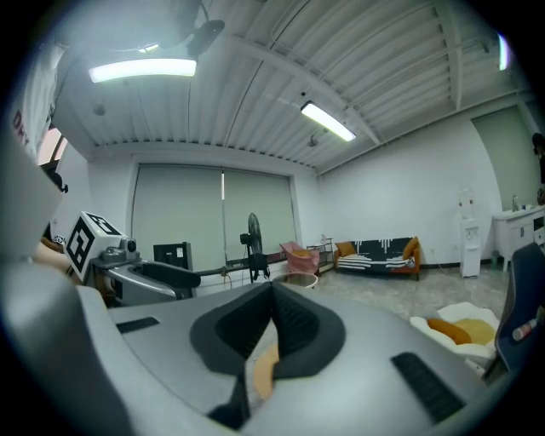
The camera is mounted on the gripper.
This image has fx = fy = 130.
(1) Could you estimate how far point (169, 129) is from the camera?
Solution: 154.5 cm
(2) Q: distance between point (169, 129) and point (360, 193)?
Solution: 421.6 cm
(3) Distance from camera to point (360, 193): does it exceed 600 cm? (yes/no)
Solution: no
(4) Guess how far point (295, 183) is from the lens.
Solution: 331.7 cm
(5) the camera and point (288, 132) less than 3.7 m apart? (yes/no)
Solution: yes
